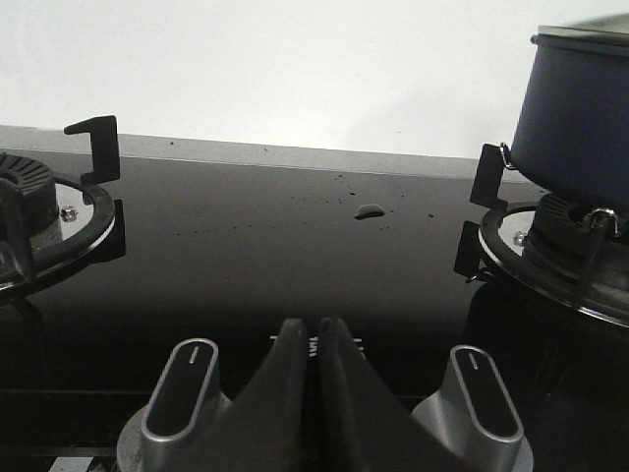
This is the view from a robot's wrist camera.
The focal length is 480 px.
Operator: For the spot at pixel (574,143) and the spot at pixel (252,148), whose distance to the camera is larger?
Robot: The spot at pixel (252,148).
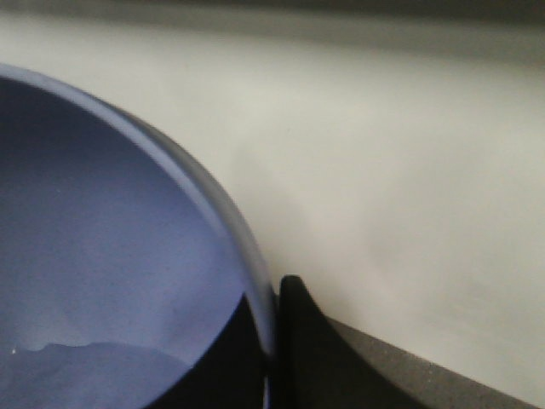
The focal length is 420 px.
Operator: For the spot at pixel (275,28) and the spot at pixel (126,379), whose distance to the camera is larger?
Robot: The spot at pixel (275,28).
